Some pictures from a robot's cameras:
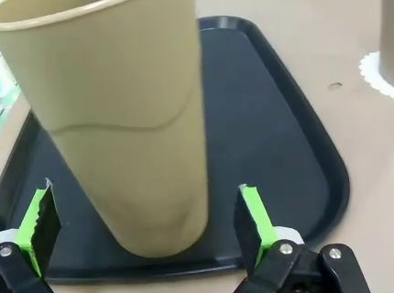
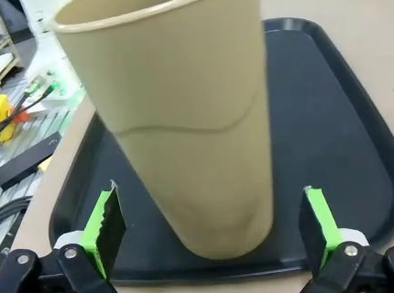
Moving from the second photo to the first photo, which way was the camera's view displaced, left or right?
Right
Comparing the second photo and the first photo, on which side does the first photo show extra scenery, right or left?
Right
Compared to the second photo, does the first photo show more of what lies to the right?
Yes
